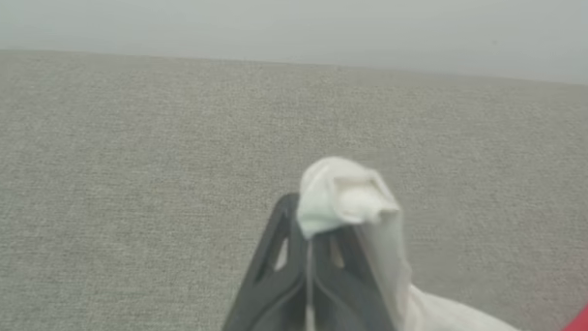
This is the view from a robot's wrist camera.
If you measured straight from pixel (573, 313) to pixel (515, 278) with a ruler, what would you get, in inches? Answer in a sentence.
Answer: The distance of pixel (573, 313) from pixel (515, 278) is about 1.3 inches.
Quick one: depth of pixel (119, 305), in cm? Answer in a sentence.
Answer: From where the picture was taken, pixel (119, 305) is about 22.5 centimetres away.
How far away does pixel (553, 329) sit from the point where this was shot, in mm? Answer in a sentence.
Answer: The distance from the camera to pixel (553, 329) is 222 millimetres.
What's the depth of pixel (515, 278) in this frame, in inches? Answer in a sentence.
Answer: From the viewpoint of this photo, pixel (515, 278) is 9.6 inches away.
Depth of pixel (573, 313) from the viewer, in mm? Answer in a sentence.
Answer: In camera coordinates, pixel (573, 313) has a depth of 230 millimetres.
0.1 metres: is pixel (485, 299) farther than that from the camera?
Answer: Yes
